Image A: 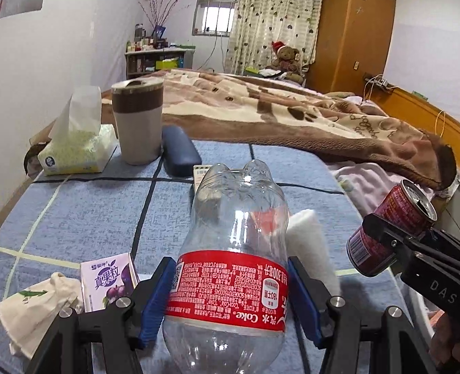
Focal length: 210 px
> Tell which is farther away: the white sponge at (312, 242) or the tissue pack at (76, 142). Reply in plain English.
Between the white sponge at (312, 242) and the tissue pack at (76, 142), the one lying at greater depth is the tissue pack.
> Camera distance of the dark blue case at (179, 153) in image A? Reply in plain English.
The camera is separated from the dark blue case at (179, 153) in image A by 32.4 cm.
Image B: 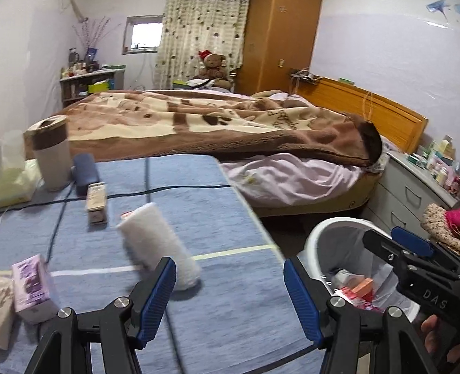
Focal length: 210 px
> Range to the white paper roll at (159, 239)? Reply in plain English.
Along the camera's viewing axis, the white paper roll at (159, 239) is 19.8 cm out.
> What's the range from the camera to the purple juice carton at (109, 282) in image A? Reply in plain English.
The range from the camera to the purple juice carton at (109, 282) in image A is 13.4 cm.
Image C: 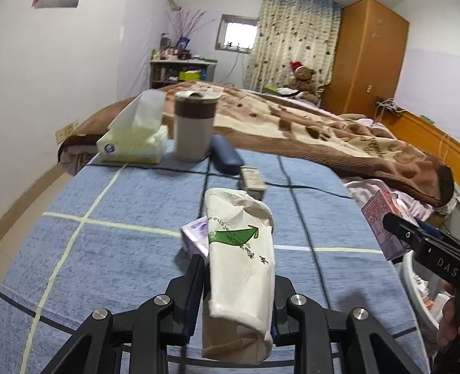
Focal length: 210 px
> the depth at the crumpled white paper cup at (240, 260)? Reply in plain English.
Measured from the camera, the crumpled white paper cup at (240, 260) is 8.8 cm away.
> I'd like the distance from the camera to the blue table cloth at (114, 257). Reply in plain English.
The z-distance from the camera to the blue table cloth at (114, 257) is 21.0 cm.
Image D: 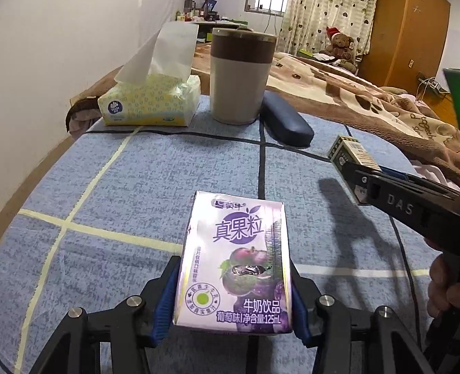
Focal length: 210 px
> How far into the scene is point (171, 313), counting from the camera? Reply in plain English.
Point (171, 313) is at a depth of 7.7 cm.
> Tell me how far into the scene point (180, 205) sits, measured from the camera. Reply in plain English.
The range from the camera to point (180, 205) is 17.3 cm.
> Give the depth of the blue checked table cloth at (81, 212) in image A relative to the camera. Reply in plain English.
The distance from the camera to the blue checked table cloth at (81, 212) in image A is 22.7 cm.
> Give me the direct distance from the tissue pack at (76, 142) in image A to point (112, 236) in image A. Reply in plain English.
Point (112, 236) in image A lies at a distance from the tissue pack at (76, 142) in image A of about 18.0 cm.
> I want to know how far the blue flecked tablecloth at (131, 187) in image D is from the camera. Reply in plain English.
The blue flecked tablecloth at (131, 187) in image D appears at a camera distance of 18.2 cm.
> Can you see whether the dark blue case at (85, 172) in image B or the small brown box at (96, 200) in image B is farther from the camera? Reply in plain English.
Between the dark blue case at (85, 172) in image B and the small brown box at (96, 200) in image B, the one lying at greater depth is the dark blue case.
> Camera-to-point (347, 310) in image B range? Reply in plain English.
Along the camera's viewing axis, point (347, 310) in image B is 6.2 cm out.
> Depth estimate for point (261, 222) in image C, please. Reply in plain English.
The camera sees point (261, 222) in image C at a depth of 10.3 cm.
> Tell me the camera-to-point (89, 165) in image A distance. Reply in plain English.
The range from the camera to point (89, 165) in image A is 28.2 cm.
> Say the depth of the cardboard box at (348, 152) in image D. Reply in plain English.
The camera sees the cardboard box at (348, 152) in image D at a depth of 17.7 cm.
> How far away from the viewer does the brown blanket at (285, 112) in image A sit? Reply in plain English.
The brown blanket at (285, 112) in image A has a depth from the camera of 82.3 cm.
